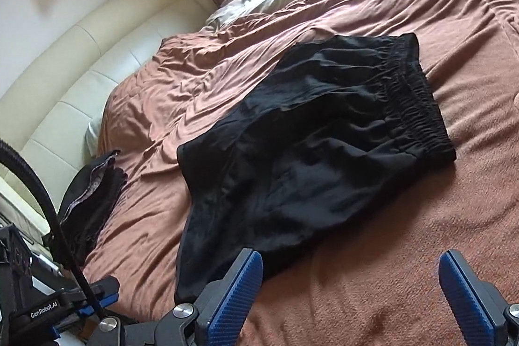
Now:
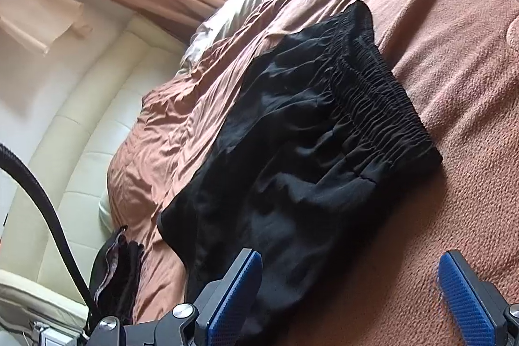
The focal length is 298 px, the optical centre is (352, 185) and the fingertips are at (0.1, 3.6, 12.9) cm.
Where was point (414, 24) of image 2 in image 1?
[453, 68]
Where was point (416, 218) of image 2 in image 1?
[431, 189]
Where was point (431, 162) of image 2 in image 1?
[450, 157]
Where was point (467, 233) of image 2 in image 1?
[464, 203]
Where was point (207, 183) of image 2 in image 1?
[254, 129]
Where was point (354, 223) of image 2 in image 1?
[398, 178]
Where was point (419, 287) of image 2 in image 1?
[429, 227]
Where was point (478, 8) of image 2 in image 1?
[501, 73]
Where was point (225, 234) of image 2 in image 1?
[258, 173]
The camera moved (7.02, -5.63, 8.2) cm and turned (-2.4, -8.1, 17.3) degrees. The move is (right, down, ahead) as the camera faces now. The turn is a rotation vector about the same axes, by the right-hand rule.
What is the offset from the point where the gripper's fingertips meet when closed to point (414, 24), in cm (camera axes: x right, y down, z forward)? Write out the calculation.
Match in image 1: (453, 68)
Lens distortion: large, but it mostly cancels out here
With the camera's turn undone = (453, 68) rotated by (2.4, 8.1, -17.3) degrees = (459, 14)
Parallax in x = 459 - 414 = 45 px
Pixels from centre = 459 - 352 = 107 px
Depth = (focal length * move right - pixels from centre * move ahead) / parallax = (298 * 7.02 - 107 * 8.2) / 45 = (2091.96 - 877.4) / 45 = 1214.56 / 45 = 27.0 cm
Right of the camera: about 6.4 cm
Down from the camera: about -16.7 cm
Offset = (right, down, depth) - fingertips = (6.4, -16.7, 27.0) - (0.1, 3.6, 12.9) = (6.3, -20.3, 14.1) cm
Would closing now pinch that exact spot? no
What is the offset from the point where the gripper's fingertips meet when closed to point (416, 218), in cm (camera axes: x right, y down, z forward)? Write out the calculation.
Match in image 1: (431, 189)
Lens distortion: small
With the camera's turn undone = (431, 189) rotated by (2.4, 8.1, -17.3) degrees = (473, 145)
Parallax in y = 145 - 218 = -73 px
Pixels from centre = 145 - 185 = -40 px
Depth = (focal length * move down - pixels from centre * move ahead) / parallax = (298 * (-5.63) - (-40) * 8.2) / (-73) = (-1677.74 - (-328)) / (-73) = -1349.74 / (-73) = 18.5 cm
Right of the camera = (x - centre x) * depth / focal length = (416 - 352) * 18.5 / 298 = 4.0 cm
Down from the camera = (y - centre y) * depth / focal length = (218 - 185) * 18.5 / 298 = 2.0 cm
Offset = (right, down, depth) - fingertips = (4.0, 2.0, 18.5) - (0.1, 3.6, 12.9) = (3.9, -1.6, 5.6) cm
Would closing now pinch that exact spot? no
